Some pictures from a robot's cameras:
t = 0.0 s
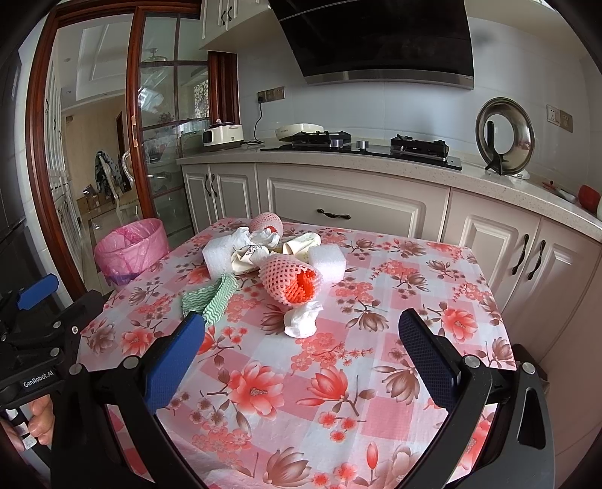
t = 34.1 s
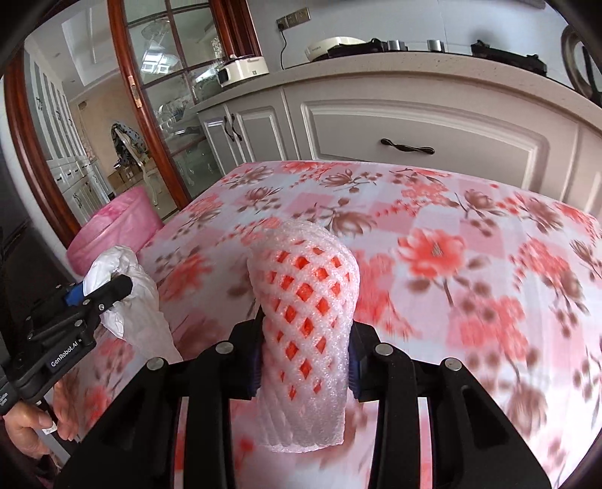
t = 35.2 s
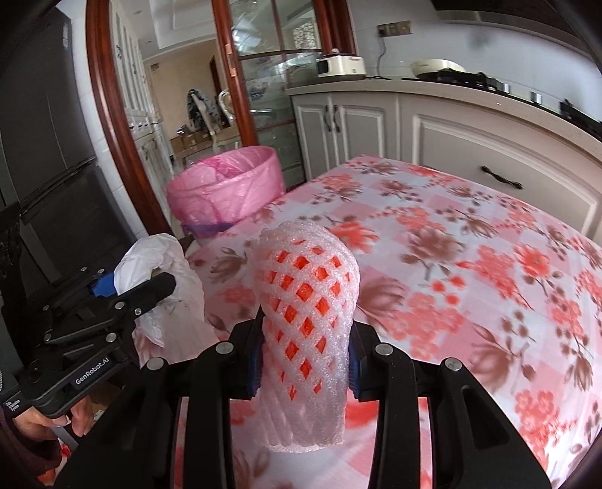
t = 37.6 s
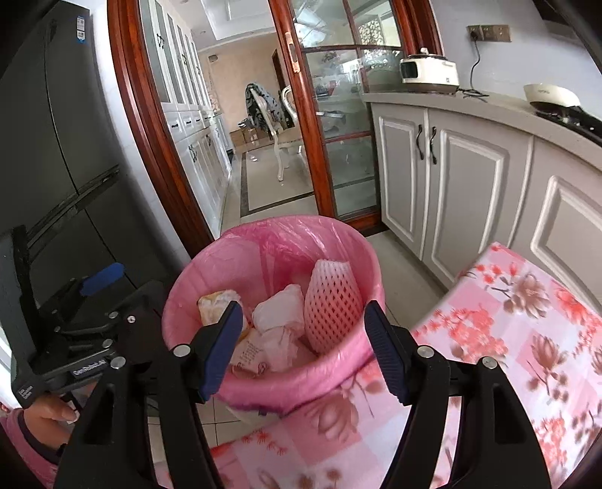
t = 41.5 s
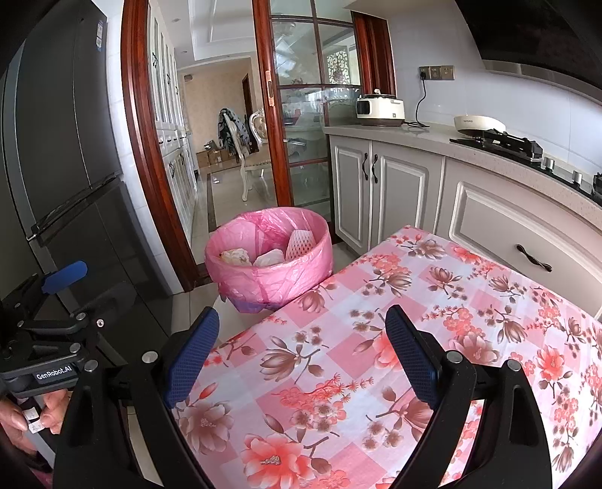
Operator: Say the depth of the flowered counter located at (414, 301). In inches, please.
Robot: about 13.4 inches
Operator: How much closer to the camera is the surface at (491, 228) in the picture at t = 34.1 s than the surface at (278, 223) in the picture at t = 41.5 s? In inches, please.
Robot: 13.2 inches
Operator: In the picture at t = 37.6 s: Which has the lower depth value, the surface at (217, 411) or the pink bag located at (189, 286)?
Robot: the pink bag located at (189, 286)
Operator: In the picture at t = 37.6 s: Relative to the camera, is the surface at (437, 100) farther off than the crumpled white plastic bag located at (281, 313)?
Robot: yes
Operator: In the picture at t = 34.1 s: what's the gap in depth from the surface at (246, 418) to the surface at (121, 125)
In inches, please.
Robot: about 60.1 inches
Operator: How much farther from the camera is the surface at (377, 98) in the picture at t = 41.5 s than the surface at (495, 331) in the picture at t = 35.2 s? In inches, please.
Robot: 33.0 inches
